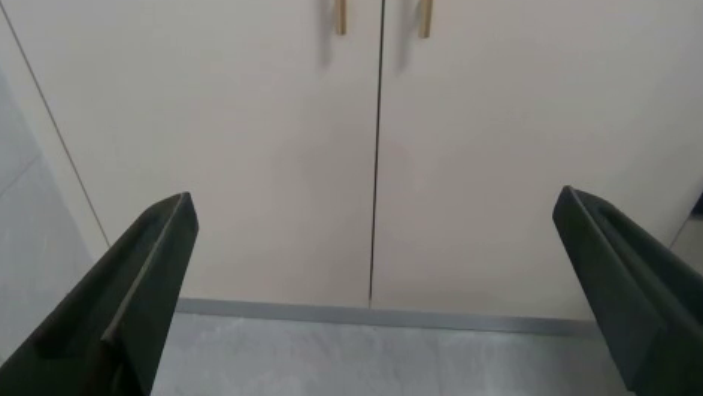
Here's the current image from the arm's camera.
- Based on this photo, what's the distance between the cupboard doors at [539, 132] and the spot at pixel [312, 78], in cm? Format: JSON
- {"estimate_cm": 27.4}
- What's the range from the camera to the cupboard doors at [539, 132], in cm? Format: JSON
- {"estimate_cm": 58.5}
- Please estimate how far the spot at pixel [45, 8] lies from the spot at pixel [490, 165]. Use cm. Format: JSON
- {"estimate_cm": 53.4}
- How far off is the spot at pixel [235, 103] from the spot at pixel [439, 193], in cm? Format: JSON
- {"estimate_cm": 28.6}
